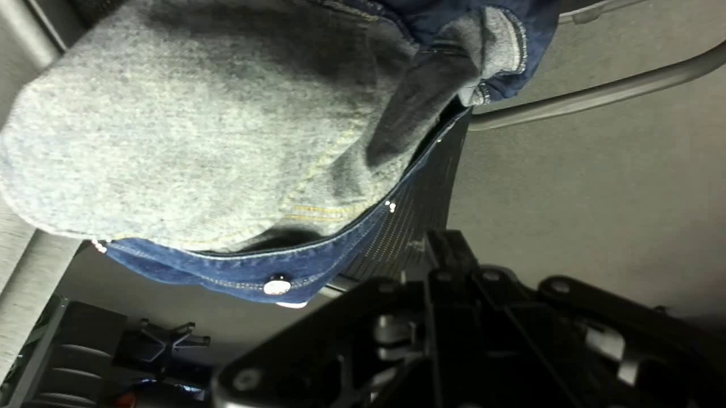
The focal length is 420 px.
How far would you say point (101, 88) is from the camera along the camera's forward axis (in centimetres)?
17.5

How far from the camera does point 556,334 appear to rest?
9.3 cm

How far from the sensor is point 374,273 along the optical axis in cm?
40.4

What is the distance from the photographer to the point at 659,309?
8.845 feet

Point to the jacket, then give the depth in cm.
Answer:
(187, 130), 19.3 cm

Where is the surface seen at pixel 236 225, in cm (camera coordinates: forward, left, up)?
(22.6, 6.9, -1.1)

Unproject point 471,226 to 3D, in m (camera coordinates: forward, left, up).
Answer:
(2.089, -0.536, -0.110)

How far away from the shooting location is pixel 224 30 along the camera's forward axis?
183 mm

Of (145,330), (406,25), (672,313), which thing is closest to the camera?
(406,25)

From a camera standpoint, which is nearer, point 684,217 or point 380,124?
point 380,124

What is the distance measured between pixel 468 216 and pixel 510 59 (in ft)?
5.688

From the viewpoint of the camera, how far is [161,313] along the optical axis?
328.0 cm

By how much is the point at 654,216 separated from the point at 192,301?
2.922 m

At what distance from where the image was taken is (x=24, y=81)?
0.179 meters

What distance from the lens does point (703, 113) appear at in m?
1.456

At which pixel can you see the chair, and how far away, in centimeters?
(422, 193), 47.9 centimeters

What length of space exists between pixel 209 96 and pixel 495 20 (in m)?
0.213

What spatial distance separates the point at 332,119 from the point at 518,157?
158.9 cm

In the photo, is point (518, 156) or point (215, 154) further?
point (518, 156)
